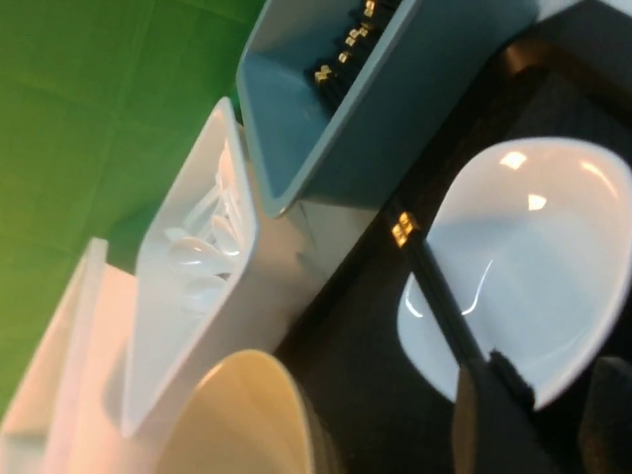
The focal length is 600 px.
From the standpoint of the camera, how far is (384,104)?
0.374 meters

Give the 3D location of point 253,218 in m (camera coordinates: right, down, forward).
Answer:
(-0.045, -0.013, 0.423)

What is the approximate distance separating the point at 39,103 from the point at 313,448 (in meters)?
0.519

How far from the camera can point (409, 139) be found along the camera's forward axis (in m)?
0.405

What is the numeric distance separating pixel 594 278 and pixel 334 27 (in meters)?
0.422

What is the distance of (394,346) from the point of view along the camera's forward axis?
377 millimetres

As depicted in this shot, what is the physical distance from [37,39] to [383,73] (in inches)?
15.92

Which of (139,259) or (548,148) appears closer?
(548,148)

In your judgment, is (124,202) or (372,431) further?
(124,202)

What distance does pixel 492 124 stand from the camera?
14.65 inches

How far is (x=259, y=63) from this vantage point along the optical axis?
1.981 ft

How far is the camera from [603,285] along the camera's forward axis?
9.90 inches

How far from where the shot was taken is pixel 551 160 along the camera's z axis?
283 millimetres

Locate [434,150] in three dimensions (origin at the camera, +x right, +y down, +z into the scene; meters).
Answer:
(0.080, -0.059, 0.405)

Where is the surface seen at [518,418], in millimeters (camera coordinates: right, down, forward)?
(30, 27, 87)

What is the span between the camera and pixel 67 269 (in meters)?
0.754

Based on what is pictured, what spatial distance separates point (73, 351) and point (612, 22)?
49.5 centimetres

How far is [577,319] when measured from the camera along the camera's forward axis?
264mm

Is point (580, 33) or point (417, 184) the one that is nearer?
point (580, 33)

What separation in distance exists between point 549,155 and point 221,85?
0.443 meters

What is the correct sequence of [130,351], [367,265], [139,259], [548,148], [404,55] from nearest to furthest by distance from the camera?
[548,148] < [404,55] < [367,265] < [130,351] < [139,259]

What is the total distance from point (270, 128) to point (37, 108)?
0.973 ft

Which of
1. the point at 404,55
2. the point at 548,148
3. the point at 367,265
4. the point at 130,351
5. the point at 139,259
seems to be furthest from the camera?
the point at 139,259
